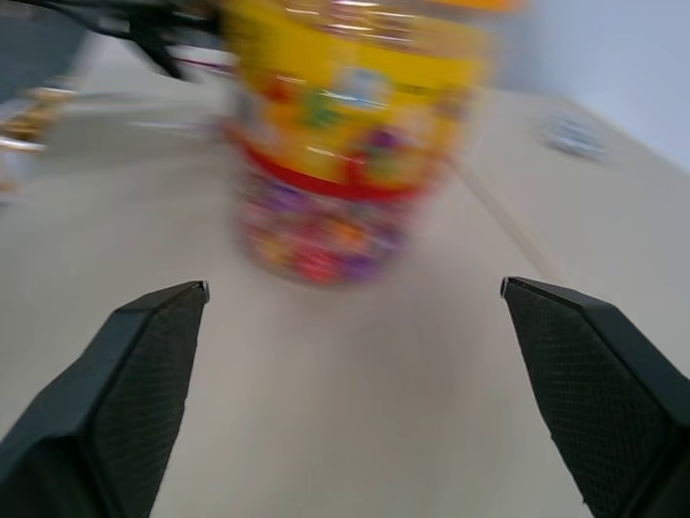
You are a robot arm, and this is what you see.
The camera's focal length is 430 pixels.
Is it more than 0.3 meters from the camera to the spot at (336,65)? no
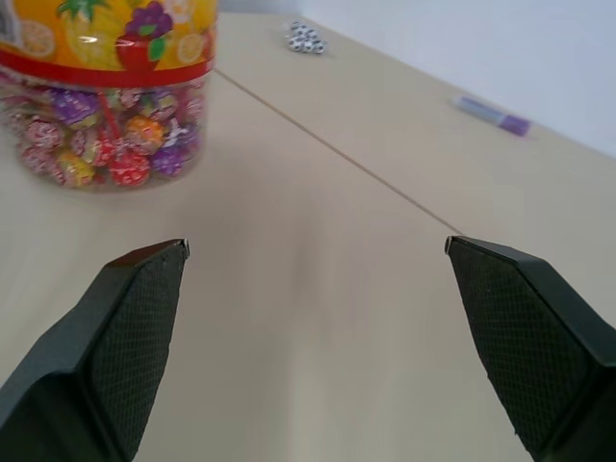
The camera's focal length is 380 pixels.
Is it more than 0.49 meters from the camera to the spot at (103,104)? no
